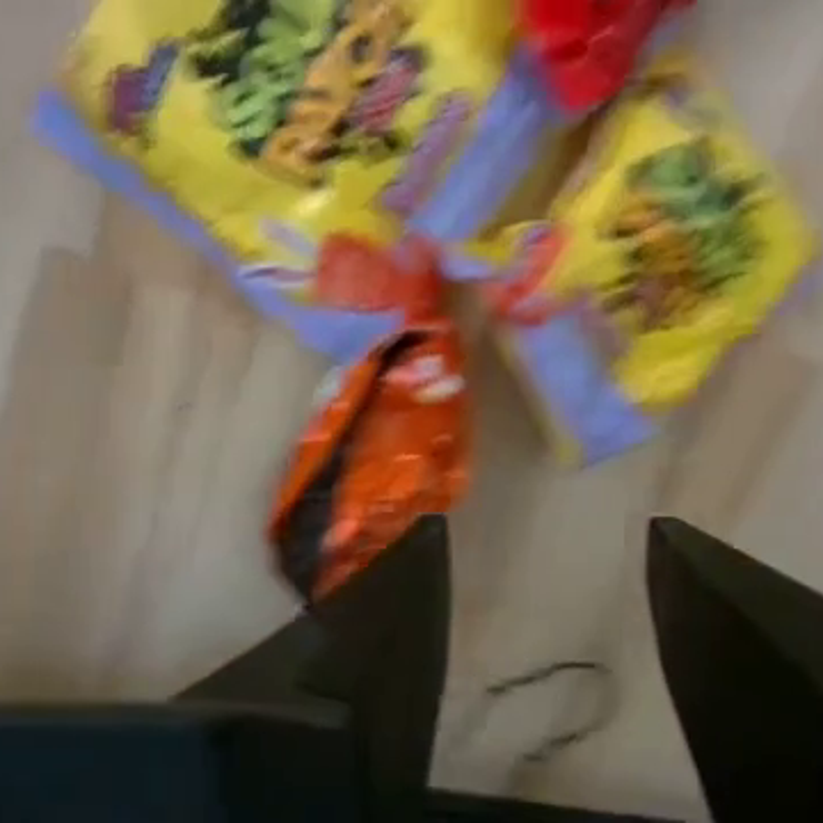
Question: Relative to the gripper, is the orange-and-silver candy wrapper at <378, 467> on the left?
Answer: yes

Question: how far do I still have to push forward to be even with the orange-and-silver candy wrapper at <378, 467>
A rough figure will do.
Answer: About 45 mm.

